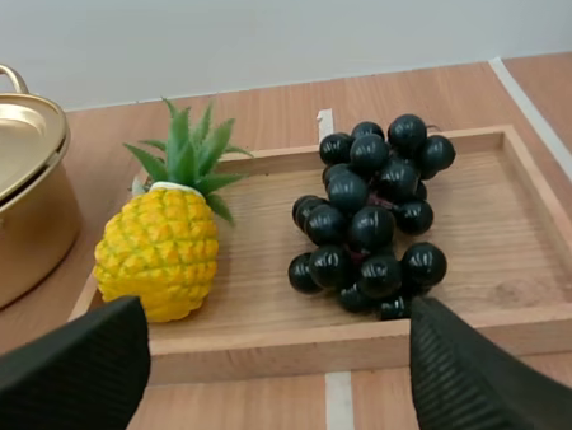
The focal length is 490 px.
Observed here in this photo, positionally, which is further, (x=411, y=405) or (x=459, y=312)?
(x=459, y=312)

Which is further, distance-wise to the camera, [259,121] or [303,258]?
[259,121]

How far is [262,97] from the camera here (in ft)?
1.520

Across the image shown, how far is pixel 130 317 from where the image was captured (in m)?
0.113

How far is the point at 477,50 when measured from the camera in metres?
0.441

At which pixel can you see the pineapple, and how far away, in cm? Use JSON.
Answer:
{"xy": [160, 249], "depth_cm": 23.4}

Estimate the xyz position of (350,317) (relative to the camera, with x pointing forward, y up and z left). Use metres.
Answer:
(0.245, -0.050, -0.032)

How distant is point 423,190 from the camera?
284 mm

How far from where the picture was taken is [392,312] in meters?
0.227

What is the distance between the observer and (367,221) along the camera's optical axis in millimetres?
223

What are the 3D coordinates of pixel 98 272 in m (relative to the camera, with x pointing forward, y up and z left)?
(0.242, -0.027, 0.088)

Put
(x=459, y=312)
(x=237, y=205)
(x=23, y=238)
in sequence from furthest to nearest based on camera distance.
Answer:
(x=237, y=205) → (x=23, y=238) → (x=459, y=312)

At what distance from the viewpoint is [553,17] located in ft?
1.367

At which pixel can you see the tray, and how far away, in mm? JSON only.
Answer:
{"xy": [401, 341], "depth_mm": 218}

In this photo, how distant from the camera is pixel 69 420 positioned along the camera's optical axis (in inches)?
3.57

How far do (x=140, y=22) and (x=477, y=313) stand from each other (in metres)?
0.377

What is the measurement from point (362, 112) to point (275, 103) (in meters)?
0.085

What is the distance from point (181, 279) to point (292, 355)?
6.2cm

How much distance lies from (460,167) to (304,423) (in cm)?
19.3
